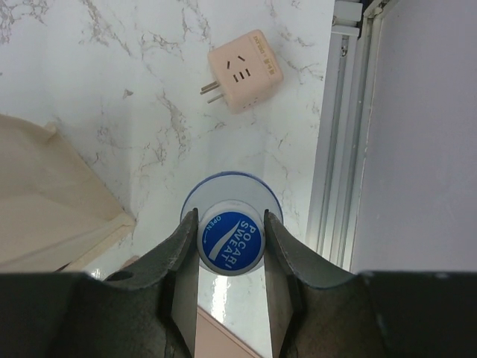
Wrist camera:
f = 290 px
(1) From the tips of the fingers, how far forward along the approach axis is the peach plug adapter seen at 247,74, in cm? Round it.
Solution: 17
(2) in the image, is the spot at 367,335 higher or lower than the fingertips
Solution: Lower
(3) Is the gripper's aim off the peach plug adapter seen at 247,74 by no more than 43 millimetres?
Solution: Yes
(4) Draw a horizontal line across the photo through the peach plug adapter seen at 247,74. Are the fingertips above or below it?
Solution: Below
